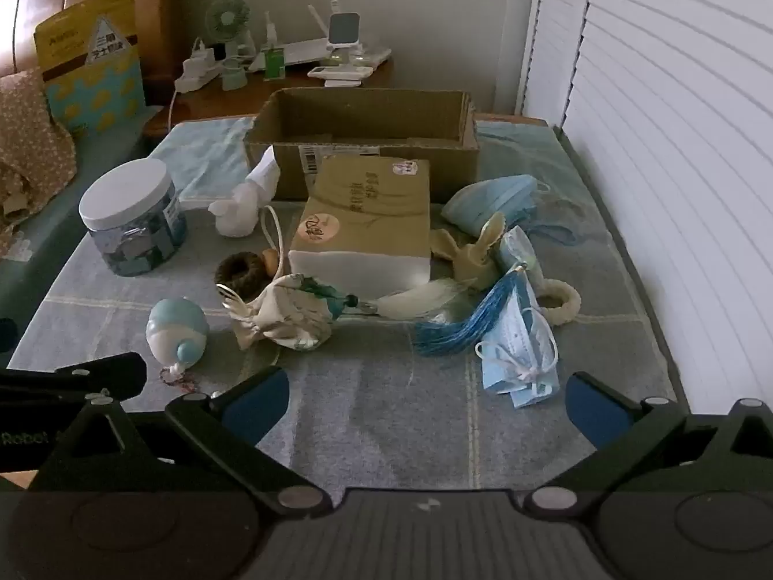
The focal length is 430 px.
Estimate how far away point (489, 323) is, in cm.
28.2
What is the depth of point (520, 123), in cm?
57.6
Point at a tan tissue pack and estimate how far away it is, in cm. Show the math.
Pixel: (361, 238)
Opposite edges: (299, 224), (429, 230)
Size in the image = √((429 - 299)² + (230 - 224)²) = 130 px
Actual size ≈ 9.2 cm
Distance = focal length × actual size / size in the image = 430 × 9.2 / 130 = 30.4 cm
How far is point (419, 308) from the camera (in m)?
0.280
